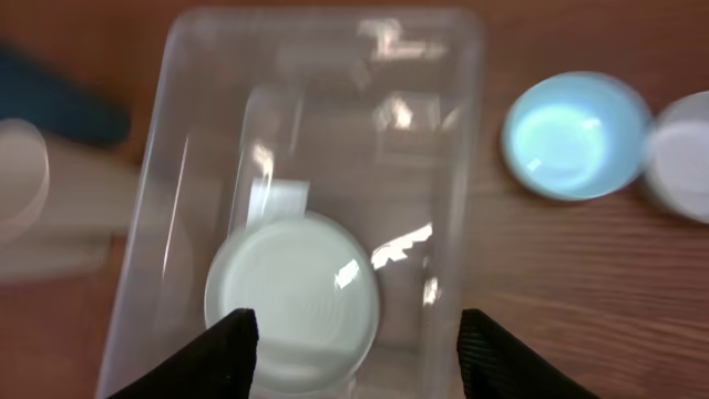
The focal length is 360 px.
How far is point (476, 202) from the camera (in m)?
0.38
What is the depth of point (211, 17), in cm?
32.1
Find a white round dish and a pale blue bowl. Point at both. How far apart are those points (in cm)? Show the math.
White round dish: at (681, 155), depth: about 35.1 cm
Pale blue bowl: at (576, 132), depth: about 37.2 cm
Difference across the image: about 9.5 cm
Depth difference = 37.2 - 35.1 = 2.1 cm
Total distance = sqrt(difference across the image^2 + depth difference^2) = sqrt(9.5^2 + 2.1^2) = 9.7 cm
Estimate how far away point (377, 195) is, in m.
0.41
